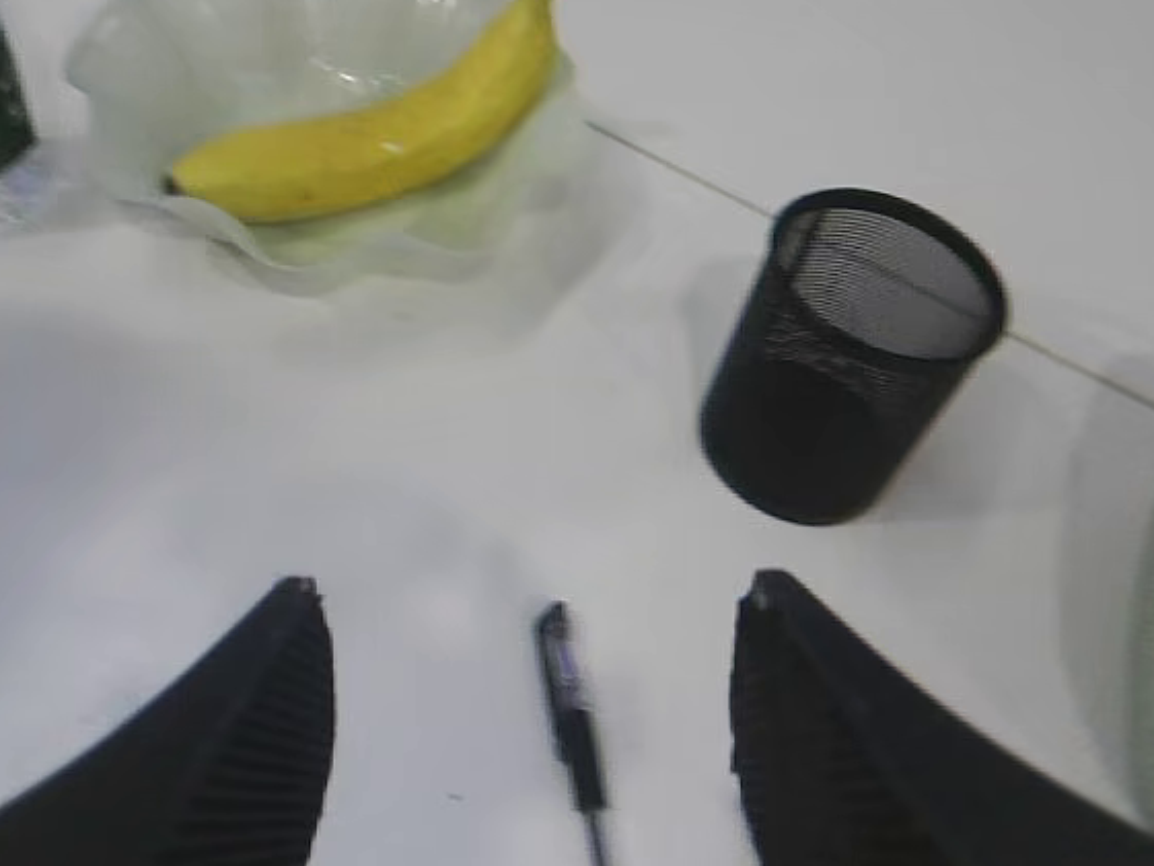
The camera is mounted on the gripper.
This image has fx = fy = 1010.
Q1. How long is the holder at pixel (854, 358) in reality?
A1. About 12.7 centimetres

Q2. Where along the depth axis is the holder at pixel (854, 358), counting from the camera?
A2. About 32.7 centimetres

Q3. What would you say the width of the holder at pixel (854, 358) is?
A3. About 8.0 centimetres

